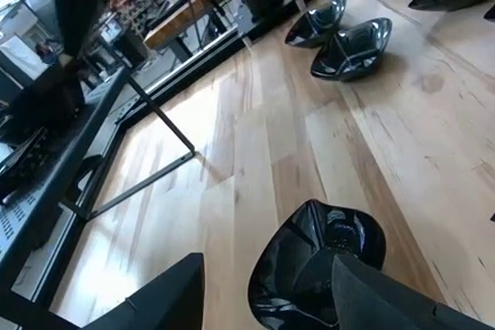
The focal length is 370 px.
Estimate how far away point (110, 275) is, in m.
0.423
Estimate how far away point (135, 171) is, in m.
0.608
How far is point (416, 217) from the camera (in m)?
0.234
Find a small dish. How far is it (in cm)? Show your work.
Position in the image: (348, 56)
Opposite edges: (311, 66), (388, 41)
Span in pixels = √((388 - 311)² + (66 - 41)²) = 81 px
Physical span ≈ 8.1 cm
Distance = focal length · physical span / span in pixels = 370 · 8.1 / 81 = 37.0 cm
